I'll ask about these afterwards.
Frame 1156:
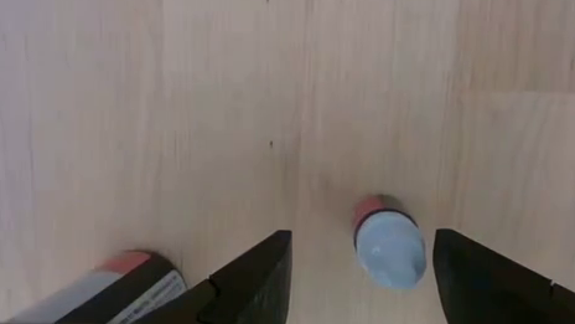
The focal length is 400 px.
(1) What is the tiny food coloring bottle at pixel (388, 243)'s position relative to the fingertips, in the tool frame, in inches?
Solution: 0.2 inches right, 0.4 inches up, 0.7 inches back
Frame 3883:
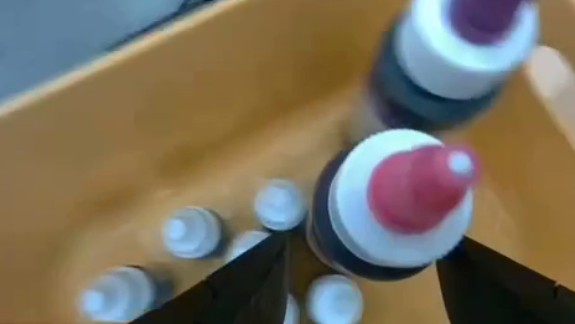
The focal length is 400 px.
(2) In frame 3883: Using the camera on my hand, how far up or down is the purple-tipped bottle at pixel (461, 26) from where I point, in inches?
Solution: 2.2 inches up
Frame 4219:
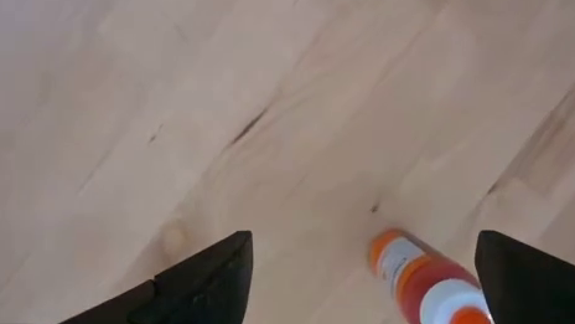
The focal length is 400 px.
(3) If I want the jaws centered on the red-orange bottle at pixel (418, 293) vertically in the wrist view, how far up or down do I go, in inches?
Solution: 2.0 inches down
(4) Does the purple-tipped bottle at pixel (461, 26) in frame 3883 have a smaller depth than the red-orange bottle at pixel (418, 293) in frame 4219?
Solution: yes
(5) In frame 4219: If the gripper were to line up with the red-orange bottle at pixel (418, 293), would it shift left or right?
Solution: right
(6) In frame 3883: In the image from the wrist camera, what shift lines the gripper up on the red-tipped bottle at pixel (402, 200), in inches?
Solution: 0.2 inches right, 1.2 inches up
